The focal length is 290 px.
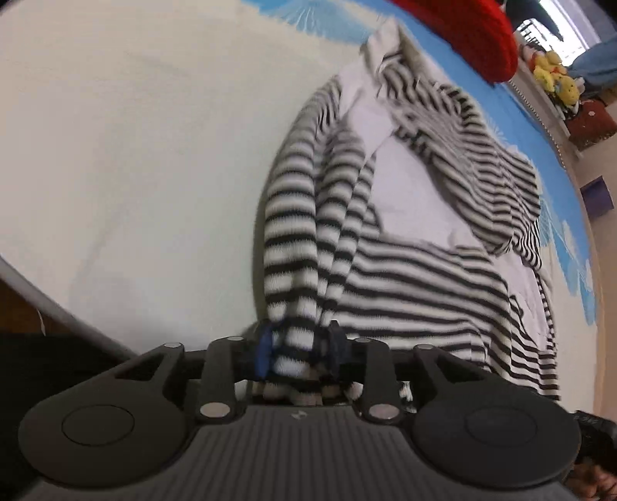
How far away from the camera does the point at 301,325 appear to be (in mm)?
144

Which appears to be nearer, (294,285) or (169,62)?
(294,285)

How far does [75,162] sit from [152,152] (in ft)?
0.212

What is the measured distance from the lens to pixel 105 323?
0.474 feet

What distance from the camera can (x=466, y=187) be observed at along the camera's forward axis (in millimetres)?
275

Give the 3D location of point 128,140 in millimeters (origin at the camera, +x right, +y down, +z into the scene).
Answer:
(-134, -91, 179)

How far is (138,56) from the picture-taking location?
19.9cm

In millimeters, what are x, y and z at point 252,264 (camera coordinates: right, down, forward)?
(-34, 4, 194)

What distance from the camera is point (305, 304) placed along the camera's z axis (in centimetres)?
14.8

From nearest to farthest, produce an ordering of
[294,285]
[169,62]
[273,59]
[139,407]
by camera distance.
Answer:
[139,407] < [294,285] < [169,62] < [273,59]

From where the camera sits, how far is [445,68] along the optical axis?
0.512m

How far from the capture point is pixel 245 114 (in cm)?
22.9

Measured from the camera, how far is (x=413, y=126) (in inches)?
10.93

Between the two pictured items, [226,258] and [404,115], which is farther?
[404,115]

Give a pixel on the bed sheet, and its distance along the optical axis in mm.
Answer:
(135, 154), 179 mm

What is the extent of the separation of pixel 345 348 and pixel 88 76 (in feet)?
1.013

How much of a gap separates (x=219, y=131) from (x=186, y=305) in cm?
14.2

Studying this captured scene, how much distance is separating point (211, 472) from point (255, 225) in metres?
0.176
